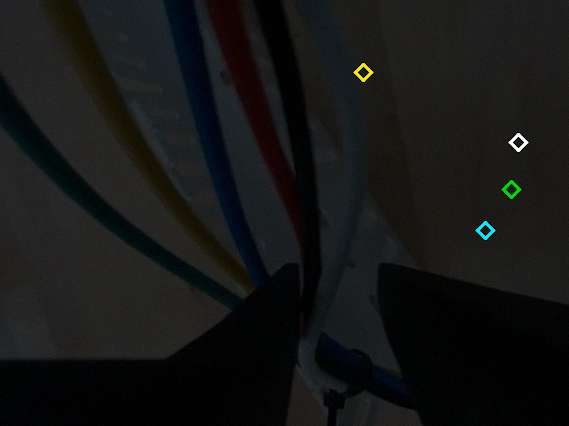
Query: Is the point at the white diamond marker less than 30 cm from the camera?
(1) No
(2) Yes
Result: 2
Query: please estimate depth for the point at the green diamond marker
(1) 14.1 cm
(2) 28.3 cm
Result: 1
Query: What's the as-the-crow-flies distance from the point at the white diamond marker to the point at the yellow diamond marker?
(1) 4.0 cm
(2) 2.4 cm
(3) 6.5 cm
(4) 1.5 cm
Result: 3
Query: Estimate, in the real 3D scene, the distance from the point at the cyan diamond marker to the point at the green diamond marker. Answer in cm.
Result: 1.8 cm
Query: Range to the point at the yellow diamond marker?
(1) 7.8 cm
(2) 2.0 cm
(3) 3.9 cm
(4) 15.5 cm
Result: 4
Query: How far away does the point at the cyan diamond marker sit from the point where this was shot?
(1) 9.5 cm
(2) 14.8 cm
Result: 2
